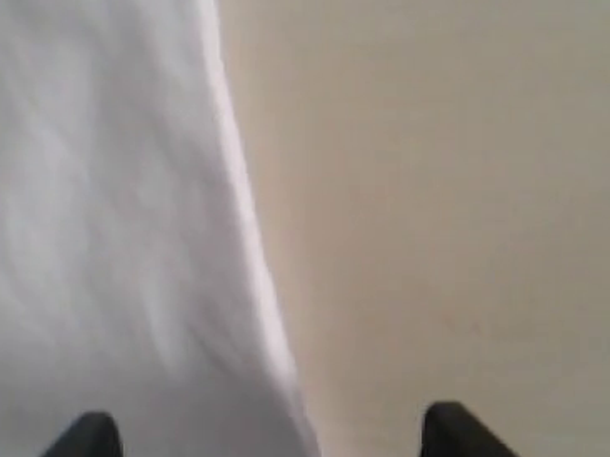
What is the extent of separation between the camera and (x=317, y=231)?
0.420ft

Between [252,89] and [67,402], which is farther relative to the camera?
[67,402]

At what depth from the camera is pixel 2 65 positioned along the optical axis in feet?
0.413

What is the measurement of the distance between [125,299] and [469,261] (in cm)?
5.7

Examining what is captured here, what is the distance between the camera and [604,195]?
118mm

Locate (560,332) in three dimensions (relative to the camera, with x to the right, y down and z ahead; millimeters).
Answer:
(39, 16, 128)

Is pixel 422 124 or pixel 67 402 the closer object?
pixel 422 124

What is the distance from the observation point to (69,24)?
12.1cm

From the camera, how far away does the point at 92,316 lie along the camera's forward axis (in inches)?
5.55

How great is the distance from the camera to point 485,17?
11.1 centimetres

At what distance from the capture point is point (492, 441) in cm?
10.6

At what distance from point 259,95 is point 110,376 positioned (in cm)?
5.9

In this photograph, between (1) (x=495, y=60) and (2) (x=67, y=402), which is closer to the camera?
(1) (x=495, y=60)

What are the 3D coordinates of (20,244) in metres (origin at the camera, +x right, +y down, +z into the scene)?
(-0.048, 0.003, 0.138)

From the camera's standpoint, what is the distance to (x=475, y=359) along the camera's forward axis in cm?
13.2

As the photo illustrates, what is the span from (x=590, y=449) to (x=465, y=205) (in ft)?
0.155

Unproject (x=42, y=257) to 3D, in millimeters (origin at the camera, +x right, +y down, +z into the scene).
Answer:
(-45, 5, 138)

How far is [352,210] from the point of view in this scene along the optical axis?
0.412ft

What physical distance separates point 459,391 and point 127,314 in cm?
5.7

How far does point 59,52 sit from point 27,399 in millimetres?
67
